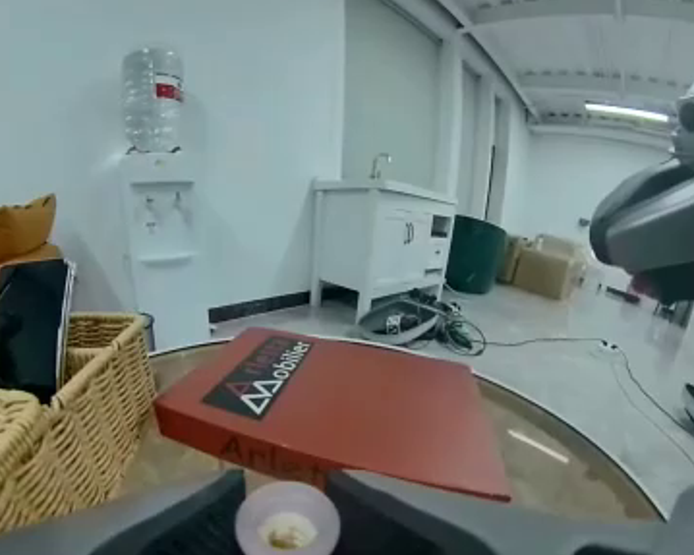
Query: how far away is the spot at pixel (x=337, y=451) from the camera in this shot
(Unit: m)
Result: approximately 0.162m
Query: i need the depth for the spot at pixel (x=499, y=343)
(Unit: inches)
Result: approximately 65.5in
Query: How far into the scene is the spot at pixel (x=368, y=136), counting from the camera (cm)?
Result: approximately 225.3cm
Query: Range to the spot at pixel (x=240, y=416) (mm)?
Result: approximately 178mm
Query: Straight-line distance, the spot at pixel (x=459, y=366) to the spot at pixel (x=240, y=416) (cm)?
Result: approximately 22.0cm
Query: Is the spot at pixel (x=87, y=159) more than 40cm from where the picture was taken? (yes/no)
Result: yes
